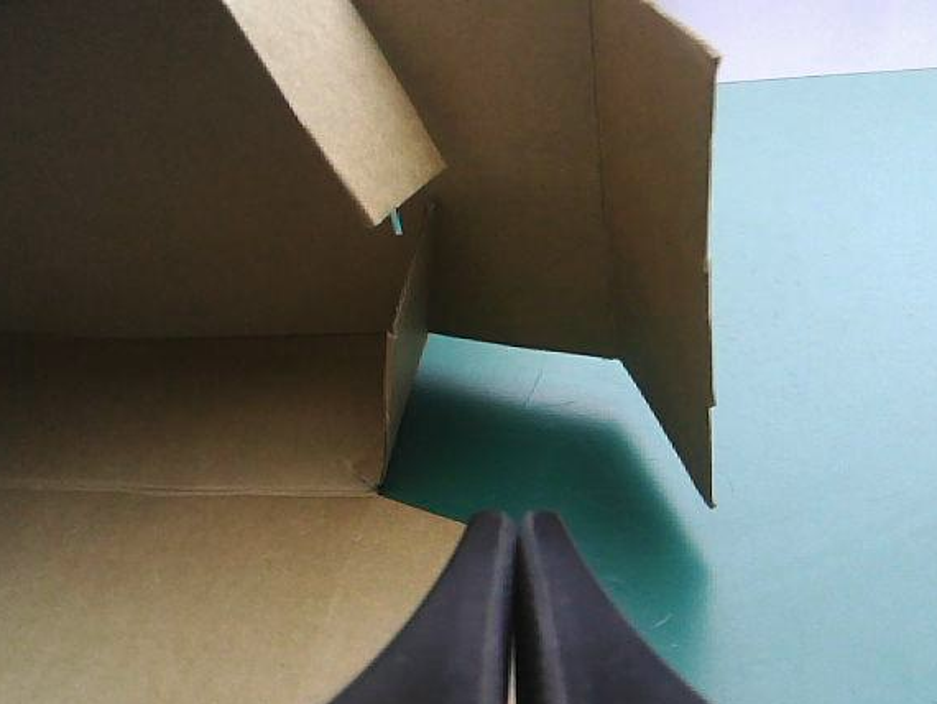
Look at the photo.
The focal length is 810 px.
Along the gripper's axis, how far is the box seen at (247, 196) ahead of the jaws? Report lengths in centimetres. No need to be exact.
25 centimetres
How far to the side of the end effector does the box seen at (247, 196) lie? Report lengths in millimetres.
left: 113 millimetres
